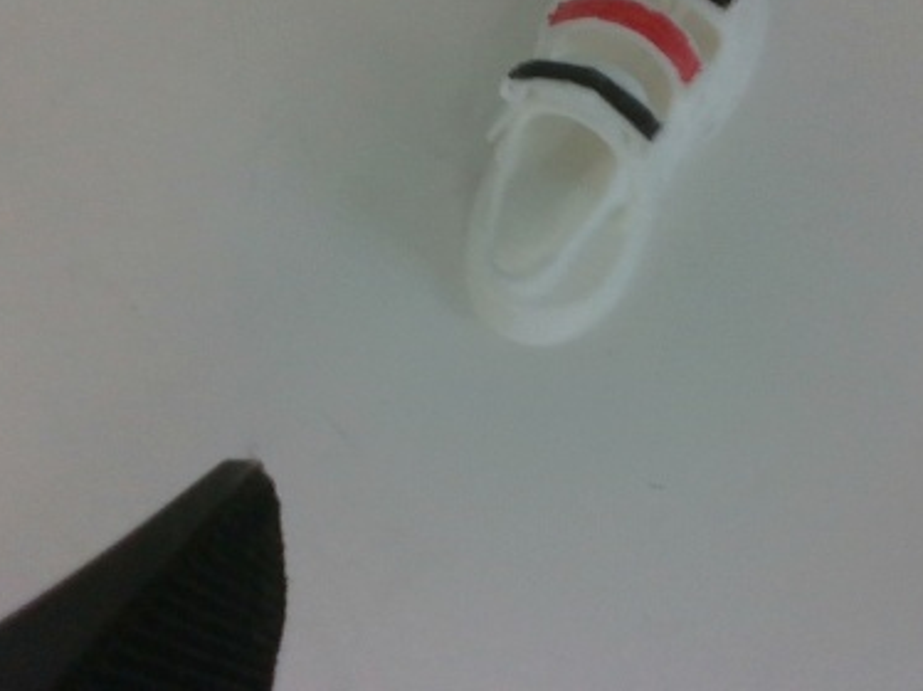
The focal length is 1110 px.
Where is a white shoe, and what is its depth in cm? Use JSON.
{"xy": [613, 114], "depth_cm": 26.1}
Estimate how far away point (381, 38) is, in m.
0.337
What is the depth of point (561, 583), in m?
0.306
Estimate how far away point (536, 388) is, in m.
0.314
